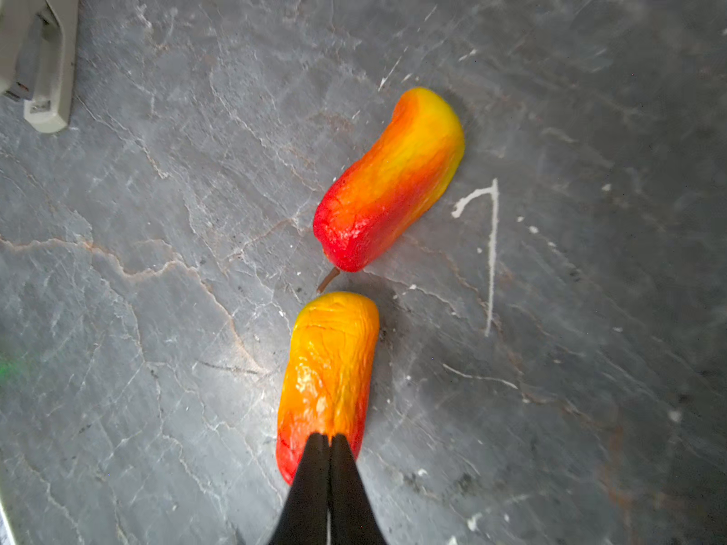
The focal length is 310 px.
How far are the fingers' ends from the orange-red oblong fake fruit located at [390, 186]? It's 8.9 cm.
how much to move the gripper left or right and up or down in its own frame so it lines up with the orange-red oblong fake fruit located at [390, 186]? Move 2.3 cm right and 6.0 cm up.
